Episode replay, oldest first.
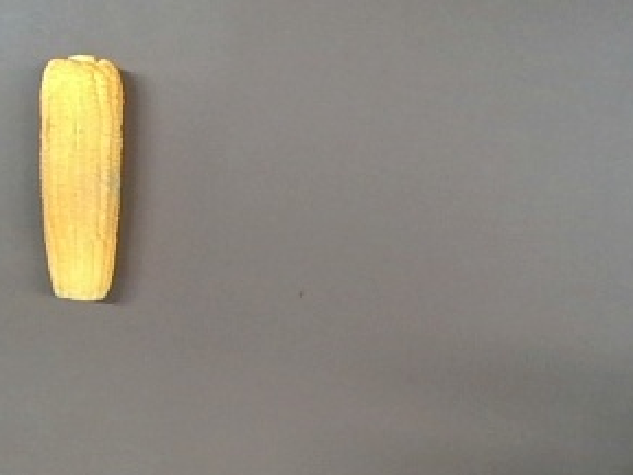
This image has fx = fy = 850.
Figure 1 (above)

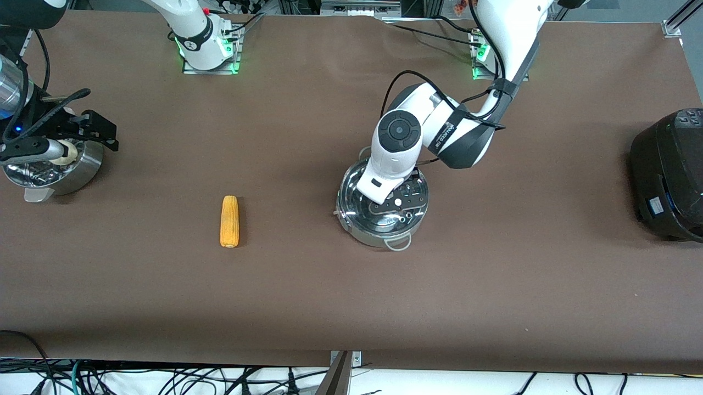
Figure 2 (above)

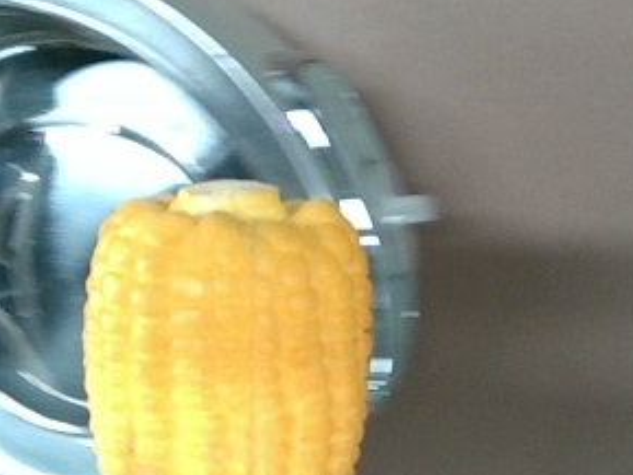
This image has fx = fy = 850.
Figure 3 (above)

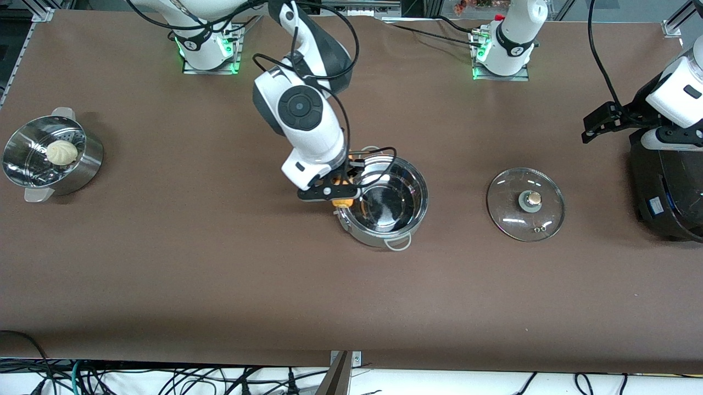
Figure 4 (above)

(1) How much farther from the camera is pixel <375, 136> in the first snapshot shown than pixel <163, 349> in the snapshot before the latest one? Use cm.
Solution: 42.8
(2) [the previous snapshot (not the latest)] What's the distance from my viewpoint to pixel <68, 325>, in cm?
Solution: 36.2
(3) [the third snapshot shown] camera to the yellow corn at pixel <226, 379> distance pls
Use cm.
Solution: 13.8
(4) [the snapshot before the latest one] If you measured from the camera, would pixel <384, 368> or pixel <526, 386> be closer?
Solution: pixel <384, 368>
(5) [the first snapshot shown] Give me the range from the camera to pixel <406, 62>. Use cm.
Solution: 56.2
